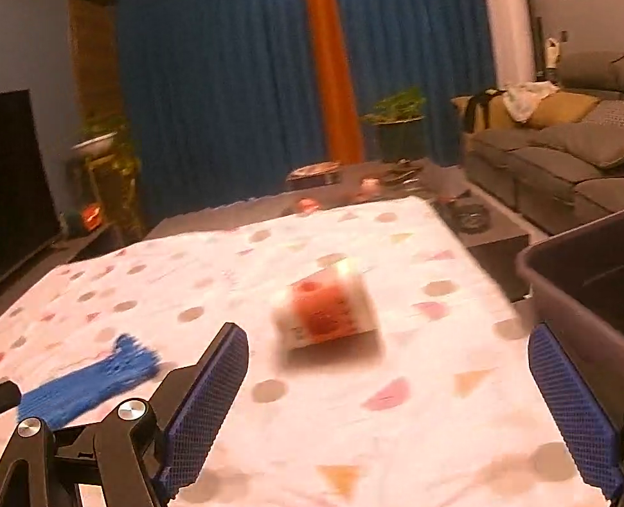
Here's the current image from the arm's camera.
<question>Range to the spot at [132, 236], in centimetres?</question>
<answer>249.6 centimetres</answer>
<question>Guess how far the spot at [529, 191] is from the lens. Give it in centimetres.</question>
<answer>178.9 centimetres</answer>
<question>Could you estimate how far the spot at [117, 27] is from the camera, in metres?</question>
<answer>2.923 metres</answer>
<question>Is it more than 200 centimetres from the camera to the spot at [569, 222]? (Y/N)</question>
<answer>N</answer>
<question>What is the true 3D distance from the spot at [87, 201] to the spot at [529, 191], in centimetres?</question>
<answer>262.0 centimetres</answer>
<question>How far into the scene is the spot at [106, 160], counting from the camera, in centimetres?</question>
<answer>223.2 centimetres</answer>
